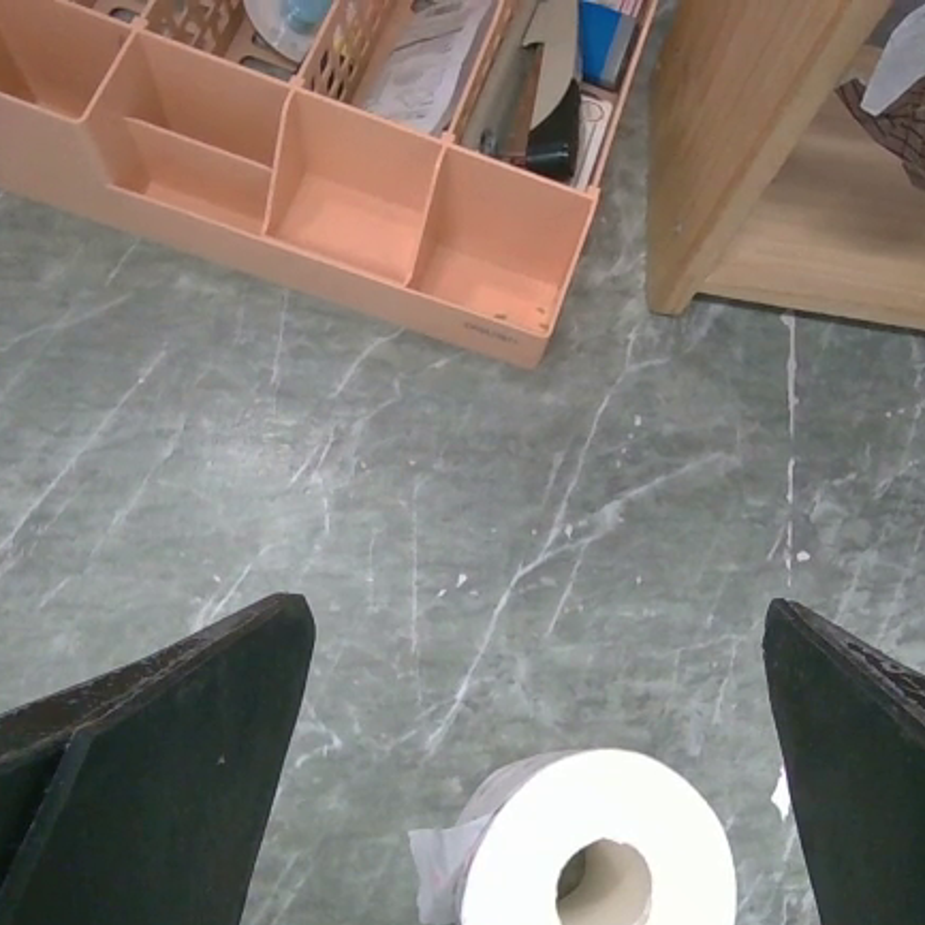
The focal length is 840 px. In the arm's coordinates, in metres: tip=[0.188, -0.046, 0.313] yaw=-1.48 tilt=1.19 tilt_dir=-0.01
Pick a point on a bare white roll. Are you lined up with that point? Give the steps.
Bare white roll: pixel (629, 885)
Going straight down, the gripper lands at: (437, 727)
Offset right in the picture ≈ 0.073 m
Offset up in the picture ≈ -0.067 m
Picture right, in the arm's axes = (cos(yaw), sin(yaw)) = (cos(-1.48), sin(-1.48)) = (0.091, -0.996)
Picture up, in the arm's axes = (-sin(yaw), cos(yaw)) = (0.996, 0.091)
Move = offset right * picture right + offset up * picture up = 0.073 * (0.091, -0.996) + (-0.067) * (0.996, 0.091) = (-0.060, -0.079) m
Goal = tip + move = (0.188, -0.046) + (-0.060, -0.079) = (0.128, -0.125) m
Distance to move = sqrt((-0.060)^2 + (-0.079)^2) = 0.099 m
Lined up (within 0.02 m)? 0.099 >= 0.02, so no
